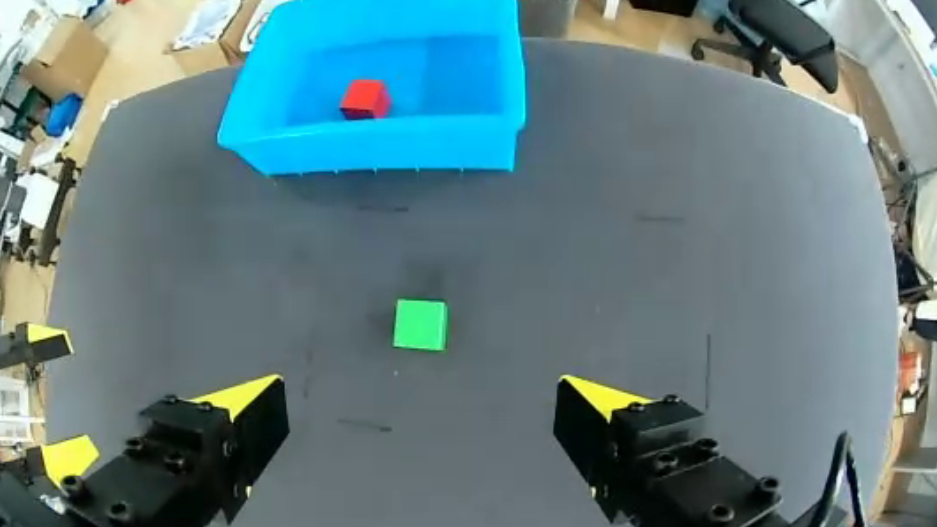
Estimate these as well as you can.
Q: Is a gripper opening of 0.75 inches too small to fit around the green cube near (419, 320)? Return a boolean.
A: True
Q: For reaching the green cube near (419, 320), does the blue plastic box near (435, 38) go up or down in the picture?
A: Down.
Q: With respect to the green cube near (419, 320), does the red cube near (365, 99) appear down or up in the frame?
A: Up.
